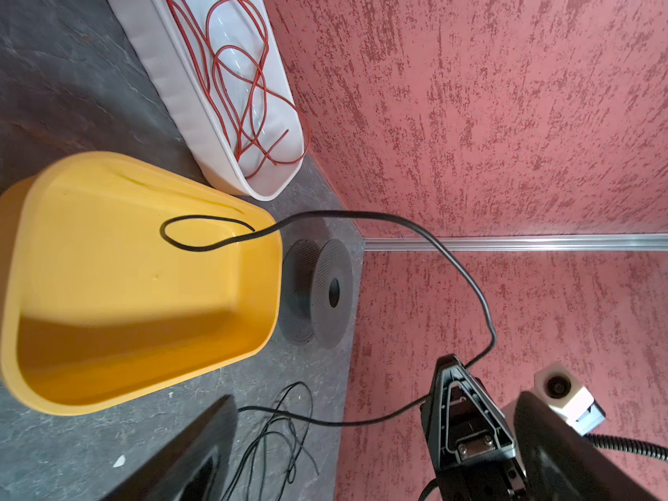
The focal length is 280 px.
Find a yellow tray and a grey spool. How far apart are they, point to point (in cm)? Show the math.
Yellow tray: at (110, 314), depth ≈ 24.6 cm
Grey spool: at (316, 274), depth ≈ 48.0 cm
Offset in the image plane ≈ 13.2 cm
Depth offset = 48.0 − 24.6 = 23.4 cm
Total distance = √(offset in the image plane² + depth offset²) = √(13.2² + 23.4²) = 26.9 cm
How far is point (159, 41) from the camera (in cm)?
24.5
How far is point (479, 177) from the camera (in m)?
0.633
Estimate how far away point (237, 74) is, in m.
0.374
